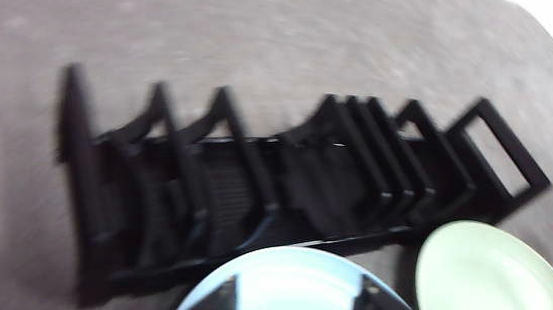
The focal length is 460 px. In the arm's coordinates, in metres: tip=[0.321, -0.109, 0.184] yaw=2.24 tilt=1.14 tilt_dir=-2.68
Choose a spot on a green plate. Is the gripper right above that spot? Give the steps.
Green plate: at (488, 291)
Where the gripper would land: below the picture
Offset right in the picture ≈ 0.261 m
Offset up in the picture ≈ 0.152 m
Picture right, in the arm's axes = (cos(yaw), sin(yaw)) = (cos(2.24), sin(2.24)) = (-0.620, 0.784)
Picture up, in the arm's axes = (-sin(yaw), cos(yaw)) = (-0.784, -0.620)
Move = offset right × picture right + offset up × picture up = 0.261 × (-0.620, 0.784) + 0.152 × (-0.784, -0.620) = (-0.281, 0.110) m
Target = tip + move = (0.321, -0.109) + (-0.281, 0.110) = (0.040, 0.001) m
Length of the move = √((-0.281)² + 0.110²) = 0.302 m
Lined up (within 0.02 m)? 0.302 ≥ 0.02, so no
